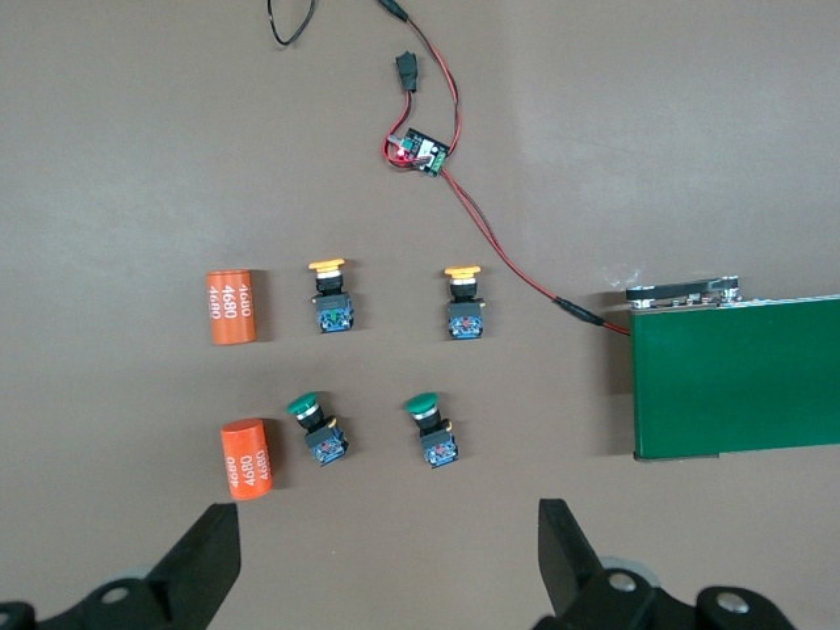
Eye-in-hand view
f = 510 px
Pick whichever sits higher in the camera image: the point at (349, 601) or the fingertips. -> the fingertips
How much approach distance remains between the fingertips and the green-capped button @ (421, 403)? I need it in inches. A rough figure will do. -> 16 inches
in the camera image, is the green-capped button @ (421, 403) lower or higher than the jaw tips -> higher
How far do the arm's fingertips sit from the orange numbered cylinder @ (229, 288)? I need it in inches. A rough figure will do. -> 17 inches
